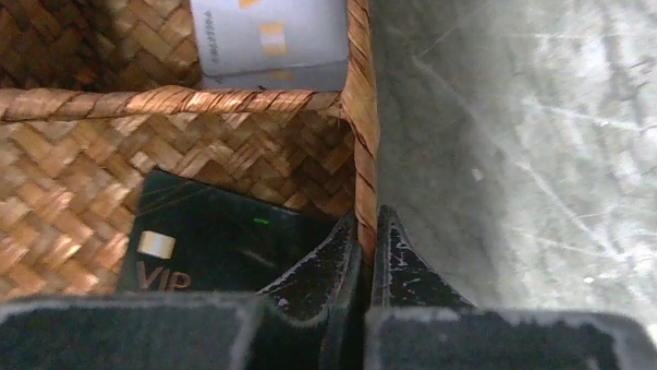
To reach the woven basket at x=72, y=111, the hand has to go left.
